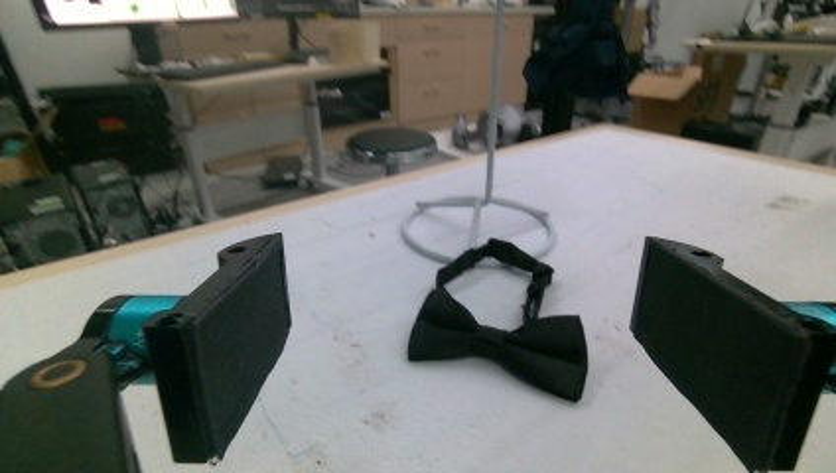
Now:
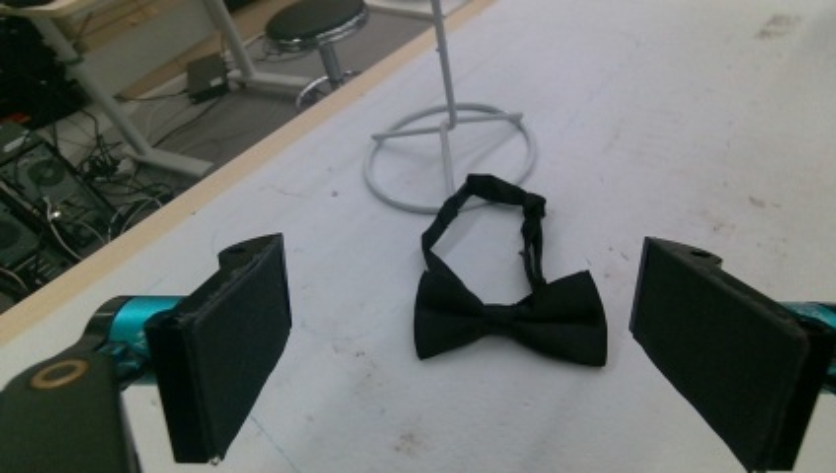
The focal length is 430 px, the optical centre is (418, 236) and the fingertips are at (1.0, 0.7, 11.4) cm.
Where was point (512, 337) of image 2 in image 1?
[498, 362]
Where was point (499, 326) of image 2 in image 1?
[489, 344]
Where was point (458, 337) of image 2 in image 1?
[448, 347]
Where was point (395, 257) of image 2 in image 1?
[410, 285]
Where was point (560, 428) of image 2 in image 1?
[525, 442]
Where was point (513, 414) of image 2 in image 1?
[483, 421]
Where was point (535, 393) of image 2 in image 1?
[508, 409]
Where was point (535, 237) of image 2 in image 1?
[537, 292]
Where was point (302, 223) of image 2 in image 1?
[337, 247]
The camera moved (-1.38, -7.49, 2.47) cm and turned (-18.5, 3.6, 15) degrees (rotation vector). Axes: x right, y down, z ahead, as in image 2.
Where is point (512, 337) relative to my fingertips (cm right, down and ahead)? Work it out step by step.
Match in image 1: (498, 362)
Lens distortion: small
Corrected for the turn = (498, 362) rotated by (18.5, -3.6, -15) degrees = (479, 200)
Disparity in y = 200 - 337 = -137 px
Pixels from centre = 200 - 236 = -36 px
Depth = (focal length * move down - pixels from centre * move ahead) / disparity = (430 * (-7.49) - (-36) * 2.47) / (-137) = (-3220.7 - (-88.92)) / (-137) = -3131.78 / (-137) = 22.9 cm
Right of the camera = (x - centre x) * depth / focal length = (512 - 418) * 22.9 / 430 = 5.0 cm
Down from the camera = (y - centre y) * depth / focal length = (337 - 236) * 22.9 / 430 = 5.4 cm
From the fingertips = (right, down, depth) - fingertips = (5.0, 5.4, 22.9) - (1.0, 0.7, 11.4) = (4.0, 4.7, 11.5) cm
Between the fingers? no
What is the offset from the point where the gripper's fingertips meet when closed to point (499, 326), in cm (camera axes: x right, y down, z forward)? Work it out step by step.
Match in image 1: (489, 344)
Lens distortion: small
Corrected for the turn = (489, 344) rotated by (18.5, -3.6, -15) degrees = (467, 186)
Disparity in y = 186 - 326 = -140 px
Pixels from centre = 186 - 236 = -50 px
Depth = (focal length * move down - pixels from centre * move ahead) / disparity = (430 * (-7.49) - (-50) * 2.47) / (-140) = (-3220.7 - (-123.5)) / (-140) = -3097.2 / (-140) = 22.1 cm
Right of the camera = (x - centre x) * depth / focal length = (499 - 418) * 22.1 / 430 = 4.2 cm
Down from the camera = (y - centre y) * depth / focal length = (326 - 236) * 22.1 / 430 = 4.6 cm
From the fingertips = (right, down, depth) - fingertips = (4.2, 4.6, 22.1) - (1.0, 0.7, 11.4) = (3.2, 3.9, 10.7) cm
Between the fingers? no
